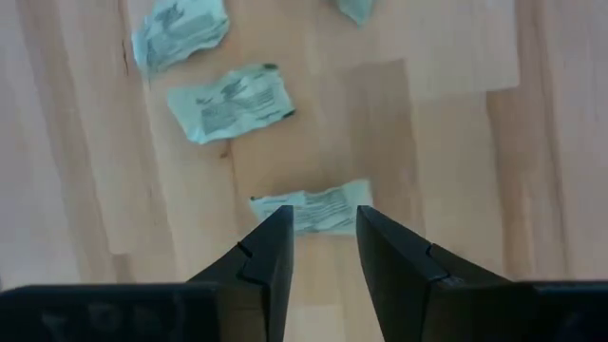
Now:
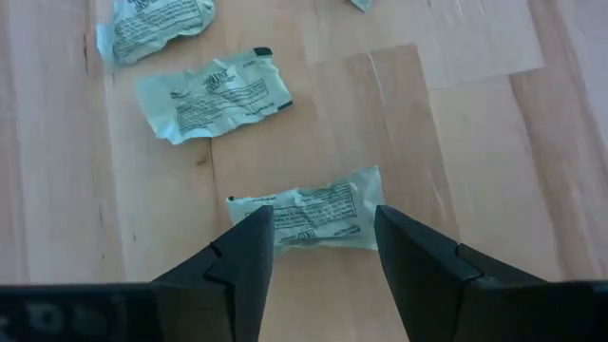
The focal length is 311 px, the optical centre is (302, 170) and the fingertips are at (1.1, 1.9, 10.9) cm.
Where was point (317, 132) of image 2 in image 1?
[315, 137]
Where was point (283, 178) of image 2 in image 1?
[286, 174]
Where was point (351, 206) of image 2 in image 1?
[345, 206]
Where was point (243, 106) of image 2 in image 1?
[254, 112]
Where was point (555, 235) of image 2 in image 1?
[504, 232]
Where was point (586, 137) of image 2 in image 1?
[545, 154]
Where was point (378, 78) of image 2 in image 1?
[369, 90]
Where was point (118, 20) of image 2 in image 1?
[149, 36]
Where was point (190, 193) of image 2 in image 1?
[215, 184]
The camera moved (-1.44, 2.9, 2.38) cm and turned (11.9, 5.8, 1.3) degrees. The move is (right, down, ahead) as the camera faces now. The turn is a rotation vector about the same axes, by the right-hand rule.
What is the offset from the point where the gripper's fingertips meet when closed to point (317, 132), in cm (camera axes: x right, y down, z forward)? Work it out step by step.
Same point in image 1: (315, 137)
Lens distortion: small
Corrected for the turn = (315, 137) rotated by (-11.9, -5.8, -1.3) degrees = (283, 202)
Disparity in y = 202 - 132 = 70 px
Pixels from centre = 202 - 170 = 32 px
Depth = (focal length * move down - pixels from centre * move ahead) / disparity = (311 * 2.9 - 32 * 2.38) / 70 = (901.9 - 76.16) / 70 = 825.74 / 70 = 11.8 cm
Right of the camera = (x - centre x) * depth / focal length = (317 - 302) * 11.8 / 311 = 0.6 cm
Down from the camera = (y - centre y) * depth / focal length = (132 - 170) * 11.8 / 311 = -1.4 cm
Offset = (right, down, depth) - fingertips = (0.6, -1.4, 11.8) - (1.1, 1.9, 10.9) = (-0.5, -3.3, 0.9) cm
Between the fingers? no
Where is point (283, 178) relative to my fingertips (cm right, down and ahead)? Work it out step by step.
Same point in image 1: (286, 174)
Lens distortion: small
Corrected for the turn = (286, 174) rotated by (-11.9, -5.8, -1.3) degrees = (254, 241)
Disparity in y = 241 - 178 = 63 px
Pixels from centre = 241 - 170 = 71 px
Depth = (focal length * move down - pixels from centre * move ahead) / disparity = (311 * 2.9 - 71 * 2.38) / 63 = (901.9 - 168.98) / 63 = 732.92 / 63 = 11.6 cm
Right of the camera = (x - centre x) * depth / focal length = (283 - 302) * 11.6 / 311 = -0.7 cm
Down from the camera = (y - centre y) * depth / focal length = (178 - 170) * 11.6 / 311 = 0.3 cm
Offset = (right, down, depth) - fingertips = (-0.7, 0.3, 11.6) - (1.1, 1.9, 10.9) = (-1.8, -1.6, 0.7) cm
Between the fingers? maybe
